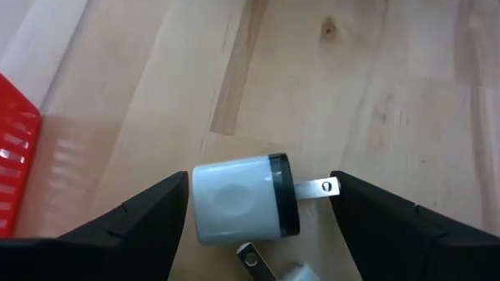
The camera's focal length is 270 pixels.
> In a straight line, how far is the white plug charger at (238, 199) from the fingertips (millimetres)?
Around 23 mm.
